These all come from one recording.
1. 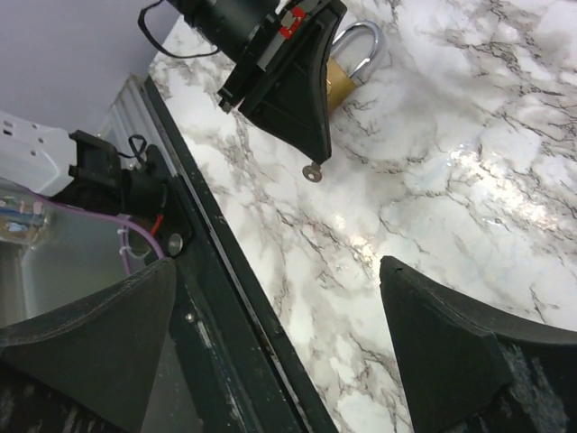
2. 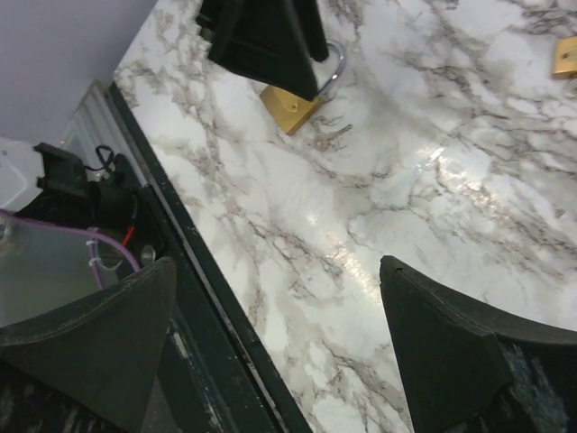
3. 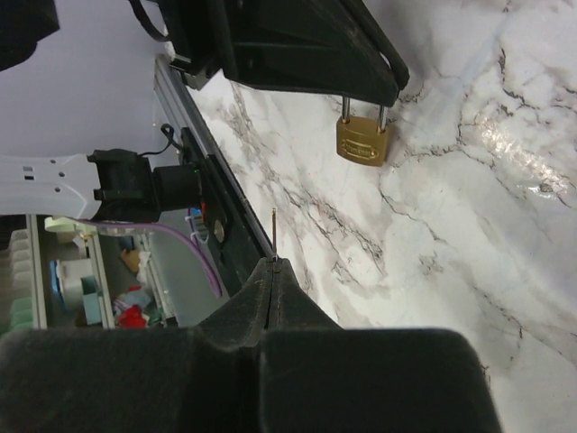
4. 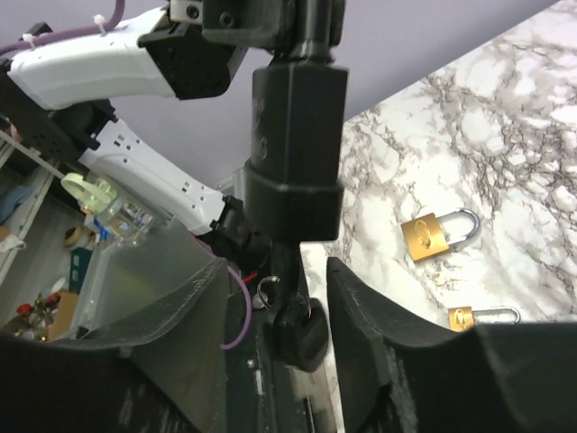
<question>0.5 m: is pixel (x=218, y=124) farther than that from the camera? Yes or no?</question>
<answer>Yes.</answer>
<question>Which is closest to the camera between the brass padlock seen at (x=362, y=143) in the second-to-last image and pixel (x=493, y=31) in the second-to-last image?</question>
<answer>Pixel (x=493, y=31) in the second-to-last image, I think.</answer>
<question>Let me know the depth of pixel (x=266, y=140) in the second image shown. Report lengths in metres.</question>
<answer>About 0.404 m.</answer>
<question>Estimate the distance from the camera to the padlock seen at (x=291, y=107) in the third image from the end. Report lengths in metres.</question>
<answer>Somewhere near 0.371 m.</answer>
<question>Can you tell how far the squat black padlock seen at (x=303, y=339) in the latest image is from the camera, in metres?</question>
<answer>Its depth is about 0.140 m.</answer>
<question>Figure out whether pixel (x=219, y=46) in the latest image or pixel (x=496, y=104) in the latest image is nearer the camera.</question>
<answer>Pixel (x=219, y=46) in the latest image is the nearer one.</answer>
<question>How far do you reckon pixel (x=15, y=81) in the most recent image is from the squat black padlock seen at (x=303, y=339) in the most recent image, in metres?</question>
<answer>It's about 0.395 m.</answer>
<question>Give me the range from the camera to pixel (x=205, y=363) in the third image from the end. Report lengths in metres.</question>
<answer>It's 0.406 m away.</answer>
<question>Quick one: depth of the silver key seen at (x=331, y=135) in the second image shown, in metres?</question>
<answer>Its depth is about 0.358 m.</answer>
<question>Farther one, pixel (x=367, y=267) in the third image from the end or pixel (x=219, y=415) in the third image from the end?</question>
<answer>My answer is pixel (x=219, y=415) in the third image from the end.</answer>
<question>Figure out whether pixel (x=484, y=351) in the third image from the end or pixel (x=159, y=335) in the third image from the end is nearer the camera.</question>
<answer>Pixel (x=484, y=351) in the third image from the end sits closer.</answer>
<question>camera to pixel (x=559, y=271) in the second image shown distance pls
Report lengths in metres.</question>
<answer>That's 0.244 m.</answer>
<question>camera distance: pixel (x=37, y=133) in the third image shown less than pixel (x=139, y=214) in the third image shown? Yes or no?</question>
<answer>No.</answer>
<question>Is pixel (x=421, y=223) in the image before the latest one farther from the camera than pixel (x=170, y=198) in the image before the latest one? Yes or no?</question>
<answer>No.</answer>
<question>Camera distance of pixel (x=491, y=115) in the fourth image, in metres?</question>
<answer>Approximately 0.574 m.</answer>
